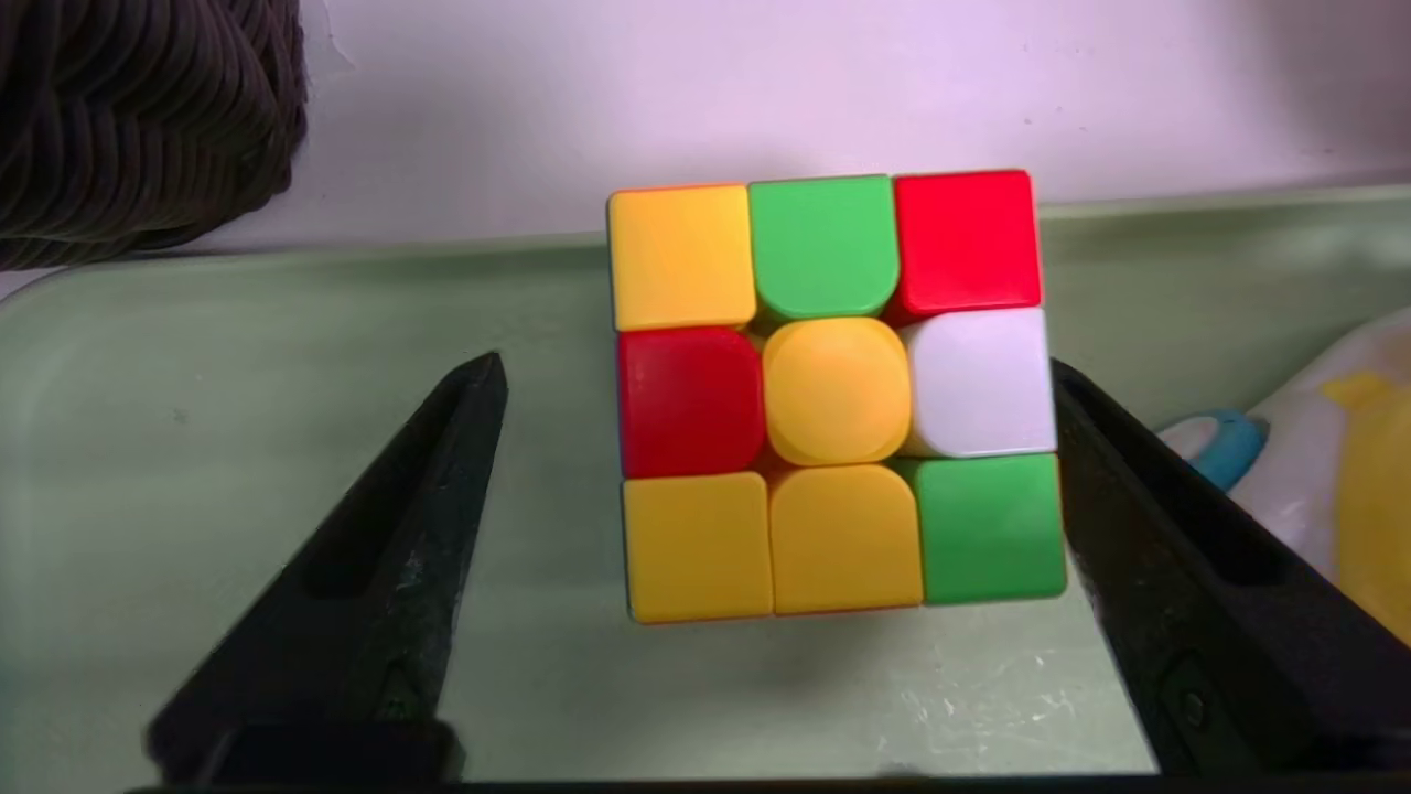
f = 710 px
Operator: What's the grasp width for the multicoloured puzzle cube at pixel (832, 397), in centimeters?
Robot: I'd estimate 5.5 cm.
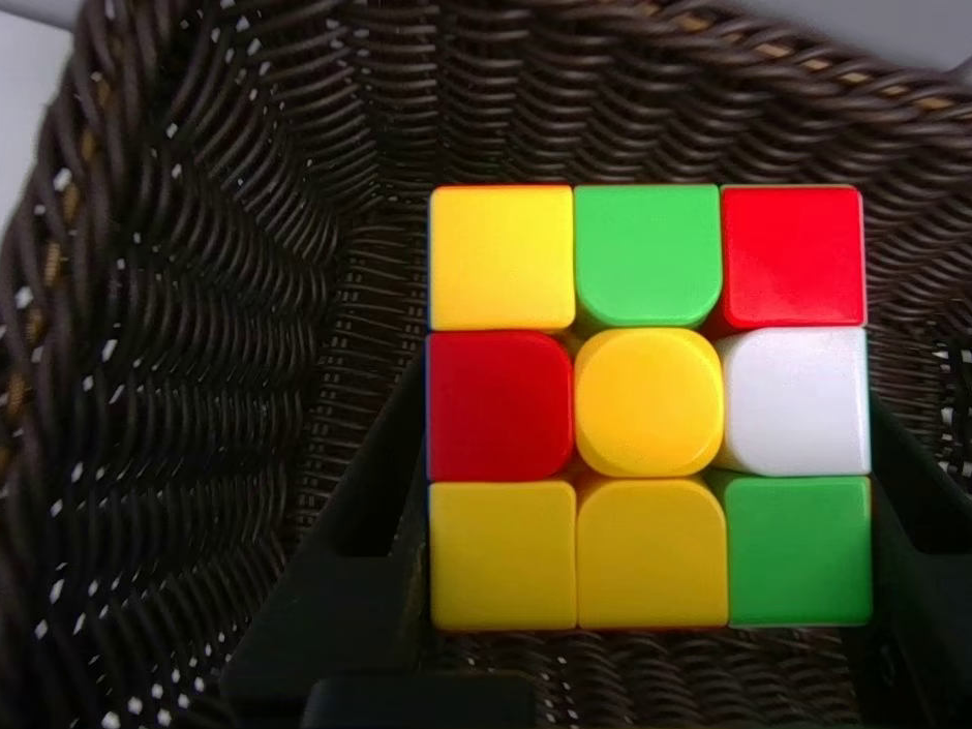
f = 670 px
Operator: What's the grasp width for the cube at pixel (648, 406), in centimeters?
Robot: I'd estimate 1.8 cm.
